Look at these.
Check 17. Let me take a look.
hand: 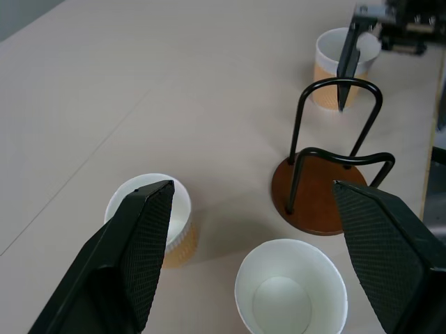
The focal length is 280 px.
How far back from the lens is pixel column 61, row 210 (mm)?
346 mm
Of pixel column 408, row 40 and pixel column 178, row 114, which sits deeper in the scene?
pixel column 178, row 114
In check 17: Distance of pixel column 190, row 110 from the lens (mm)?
409 mm
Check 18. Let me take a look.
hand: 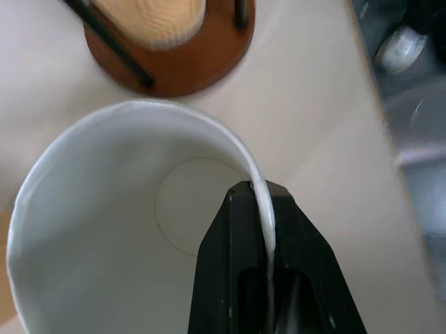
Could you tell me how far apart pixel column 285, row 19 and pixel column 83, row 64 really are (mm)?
137 mm
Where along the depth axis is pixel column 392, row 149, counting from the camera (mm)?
164 mm
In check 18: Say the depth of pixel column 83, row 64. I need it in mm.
182 mm
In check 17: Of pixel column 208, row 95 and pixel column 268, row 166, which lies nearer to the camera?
pixel column 268, row 166
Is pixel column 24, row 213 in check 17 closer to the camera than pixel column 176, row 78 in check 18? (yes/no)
no
